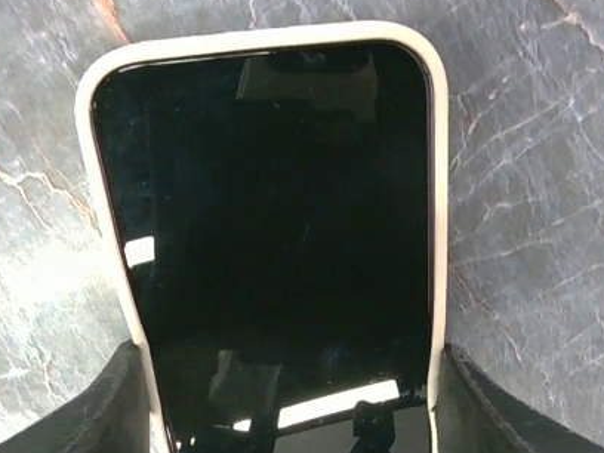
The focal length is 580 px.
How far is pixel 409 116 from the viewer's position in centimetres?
12.5

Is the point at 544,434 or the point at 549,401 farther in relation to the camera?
the point at 549,401

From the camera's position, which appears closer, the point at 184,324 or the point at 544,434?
the point at 544,434

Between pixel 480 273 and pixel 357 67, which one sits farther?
pixel 480 273

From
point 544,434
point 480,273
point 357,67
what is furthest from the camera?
point 480,273

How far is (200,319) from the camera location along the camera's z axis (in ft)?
0.459

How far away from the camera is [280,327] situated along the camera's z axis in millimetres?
141

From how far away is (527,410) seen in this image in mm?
95

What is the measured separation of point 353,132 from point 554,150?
48 mm

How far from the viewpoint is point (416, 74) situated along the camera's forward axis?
123mm

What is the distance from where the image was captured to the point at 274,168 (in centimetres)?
12.8

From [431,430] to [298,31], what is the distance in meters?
0.105

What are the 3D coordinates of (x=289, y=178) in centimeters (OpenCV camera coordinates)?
(-0.3, -1.0, 12.9)

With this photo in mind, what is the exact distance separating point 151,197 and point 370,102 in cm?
5.2

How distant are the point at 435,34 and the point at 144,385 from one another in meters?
0.094

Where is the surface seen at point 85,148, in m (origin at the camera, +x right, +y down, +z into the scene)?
(-0.047, -0.017, 0.128)

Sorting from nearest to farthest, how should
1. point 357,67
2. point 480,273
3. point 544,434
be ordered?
point 544,434 → point 357,67 → point 480,273

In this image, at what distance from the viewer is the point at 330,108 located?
124 millimetres

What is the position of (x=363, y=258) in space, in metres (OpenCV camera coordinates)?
(0.014, 0.008, 0.135)

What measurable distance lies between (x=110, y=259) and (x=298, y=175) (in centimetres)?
4.9

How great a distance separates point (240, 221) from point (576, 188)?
79mm

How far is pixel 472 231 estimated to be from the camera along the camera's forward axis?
140 millimetres

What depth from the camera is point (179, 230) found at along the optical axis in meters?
0.133
